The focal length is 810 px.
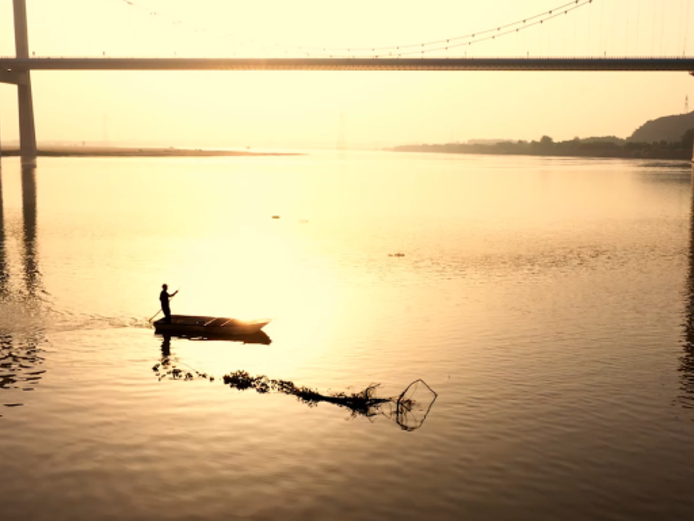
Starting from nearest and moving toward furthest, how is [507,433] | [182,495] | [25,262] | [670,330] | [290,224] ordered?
[182,495], [507,433], [670,330], [25,262], [290,224]

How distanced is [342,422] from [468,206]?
206 ft

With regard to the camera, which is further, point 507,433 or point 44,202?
point 44,202

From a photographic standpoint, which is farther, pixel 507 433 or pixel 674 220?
pixel 674 220

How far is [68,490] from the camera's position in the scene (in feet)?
42.4

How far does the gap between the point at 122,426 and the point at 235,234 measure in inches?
1574

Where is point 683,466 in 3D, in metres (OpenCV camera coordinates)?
(5.84, 3.56, 14.07)

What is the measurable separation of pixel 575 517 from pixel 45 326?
18.0 metres

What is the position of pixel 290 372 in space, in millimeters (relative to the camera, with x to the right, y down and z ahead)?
(-1395, 2773, 20036)

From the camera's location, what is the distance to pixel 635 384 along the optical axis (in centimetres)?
1887

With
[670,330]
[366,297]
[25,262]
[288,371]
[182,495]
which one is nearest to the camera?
[182,495]

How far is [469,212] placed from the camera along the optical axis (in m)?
71.5

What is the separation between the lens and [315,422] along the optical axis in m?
16.2

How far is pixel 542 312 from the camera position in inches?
1093

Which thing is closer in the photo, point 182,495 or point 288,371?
point 182,495

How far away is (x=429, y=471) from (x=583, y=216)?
58260mm

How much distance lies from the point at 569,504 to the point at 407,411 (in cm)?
483

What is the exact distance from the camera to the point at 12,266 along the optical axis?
37.2m

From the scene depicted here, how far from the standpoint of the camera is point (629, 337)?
24.0 meters

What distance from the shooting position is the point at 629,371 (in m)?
20.1

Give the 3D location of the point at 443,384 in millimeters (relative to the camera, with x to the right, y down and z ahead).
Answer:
(2245, 2874, 18754)

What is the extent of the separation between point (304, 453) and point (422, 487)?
2.44 meters

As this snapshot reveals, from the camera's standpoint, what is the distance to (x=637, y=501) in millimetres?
12671
